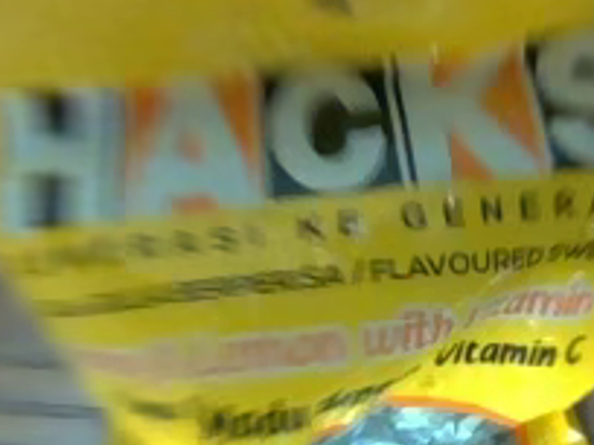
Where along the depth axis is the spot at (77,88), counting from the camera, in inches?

4.9 in

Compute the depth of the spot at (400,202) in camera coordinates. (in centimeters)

12.2 cm

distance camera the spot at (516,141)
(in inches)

4.9 in

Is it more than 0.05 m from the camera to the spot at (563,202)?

yes

